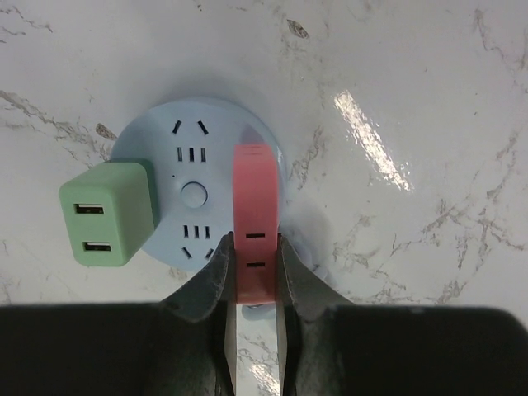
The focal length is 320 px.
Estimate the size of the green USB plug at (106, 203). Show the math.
Actual span: about 4.7 cm
Edges: (100, 164), (116, 266)
Span in the image = sqrt((116 - 100)^2 + (266 - 164)^2) = 103 px
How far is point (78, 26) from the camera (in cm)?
17.7
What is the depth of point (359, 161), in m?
0.194
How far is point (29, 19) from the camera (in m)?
0.177
